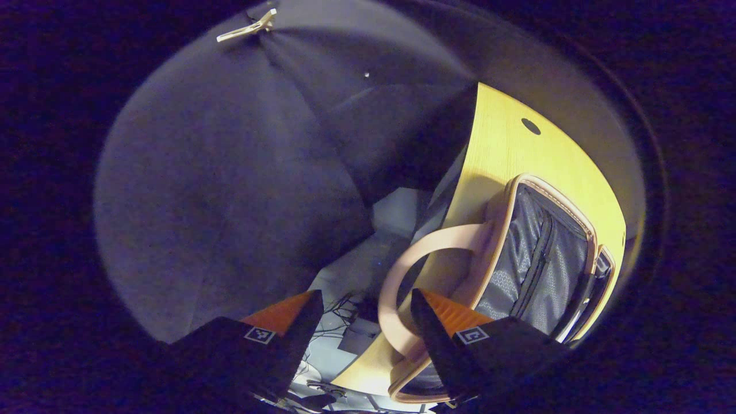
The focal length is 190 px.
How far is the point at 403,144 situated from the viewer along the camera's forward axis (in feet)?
1.878

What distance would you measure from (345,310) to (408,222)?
65.6cm

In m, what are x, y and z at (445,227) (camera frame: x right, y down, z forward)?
(0.083, 0.021, 0.199)

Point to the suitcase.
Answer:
(540, 253)

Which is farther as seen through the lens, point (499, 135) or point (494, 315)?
point (499, 135)

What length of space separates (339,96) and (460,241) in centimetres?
37.3

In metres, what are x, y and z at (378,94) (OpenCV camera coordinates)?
(0.016, -0.319, 0.368)

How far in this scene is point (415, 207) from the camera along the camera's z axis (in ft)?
3.406

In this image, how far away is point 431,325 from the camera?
0.291ft

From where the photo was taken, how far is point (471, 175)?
22.1 cm

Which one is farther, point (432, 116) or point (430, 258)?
point (432, 116)

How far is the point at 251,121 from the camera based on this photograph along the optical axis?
20.7 centimetres

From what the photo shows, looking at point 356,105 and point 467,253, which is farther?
point 356,105

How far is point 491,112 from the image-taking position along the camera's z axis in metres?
0.264

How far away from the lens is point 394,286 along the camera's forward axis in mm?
150

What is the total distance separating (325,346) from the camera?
0.808m

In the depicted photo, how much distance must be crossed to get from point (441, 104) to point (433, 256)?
51.0 cm

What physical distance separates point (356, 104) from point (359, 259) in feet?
2.741
